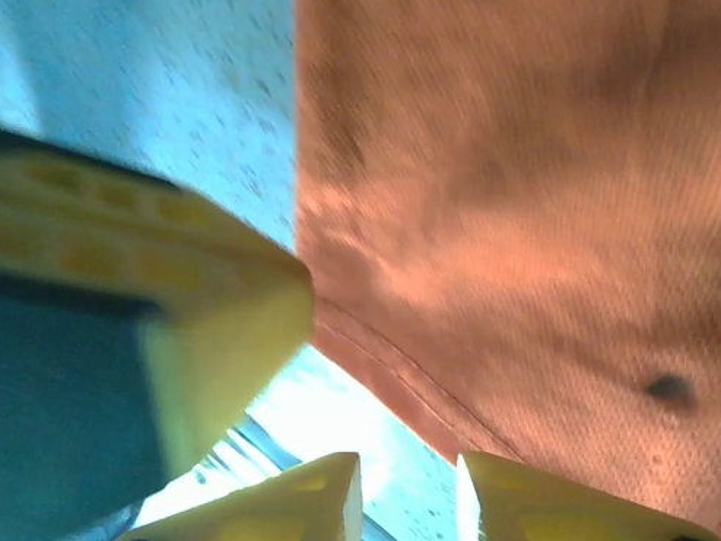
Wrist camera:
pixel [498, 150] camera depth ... 11.3cm
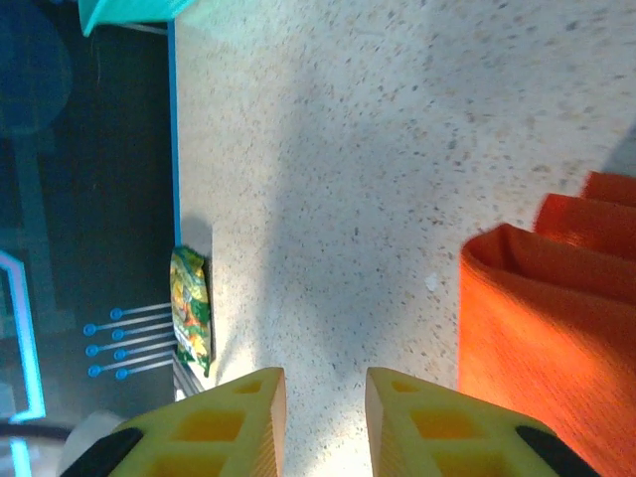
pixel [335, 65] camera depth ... 25.2cm
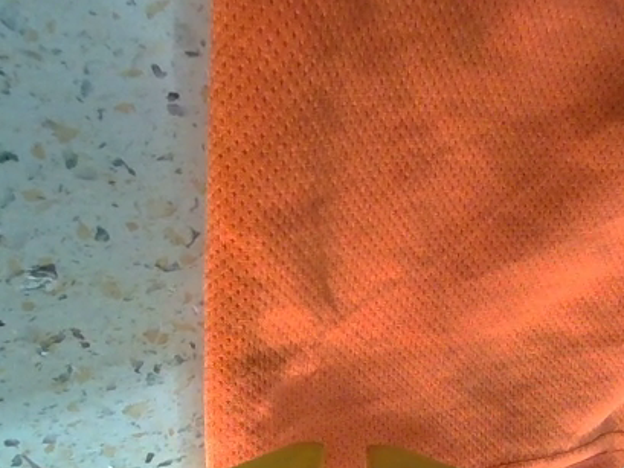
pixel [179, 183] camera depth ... 9.5cm
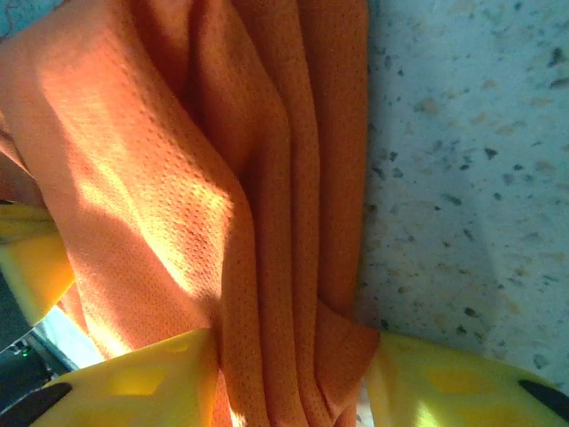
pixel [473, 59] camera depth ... 5.5cm
